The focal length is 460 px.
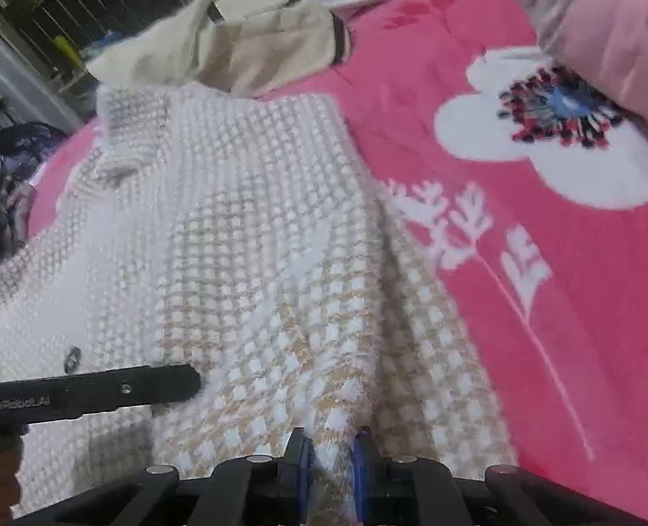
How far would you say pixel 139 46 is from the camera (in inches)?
21.72

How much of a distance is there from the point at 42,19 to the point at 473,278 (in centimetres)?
358.3

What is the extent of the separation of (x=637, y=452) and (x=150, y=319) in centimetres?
34.1

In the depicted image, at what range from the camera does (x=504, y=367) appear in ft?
0.702

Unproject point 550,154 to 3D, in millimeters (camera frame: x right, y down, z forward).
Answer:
(157, -81, 290)

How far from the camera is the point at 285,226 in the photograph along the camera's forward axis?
30.9cm

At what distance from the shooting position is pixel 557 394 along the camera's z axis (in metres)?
0.193

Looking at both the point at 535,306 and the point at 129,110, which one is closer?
the point at 535,306

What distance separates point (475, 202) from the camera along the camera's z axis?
0.285 metres

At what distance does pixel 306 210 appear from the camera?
30.6cm

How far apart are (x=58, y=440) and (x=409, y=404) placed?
29.9 cm

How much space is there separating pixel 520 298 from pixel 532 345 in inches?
1.15

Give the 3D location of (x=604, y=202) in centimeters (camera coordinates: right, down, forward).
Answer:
(17.4, -4.4, 24.6)

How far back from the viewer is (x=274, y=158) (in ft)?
1.238

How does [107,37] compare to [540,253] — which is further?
[107,37]

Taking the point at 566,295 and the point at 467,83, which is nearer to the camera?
the point at 566,295

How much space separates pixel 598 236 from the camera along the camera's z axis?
234 millimetres

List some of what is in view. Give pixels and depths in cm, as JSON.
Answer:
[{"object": "pink floral bed", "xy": [610, 338], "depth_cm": 19.6}]
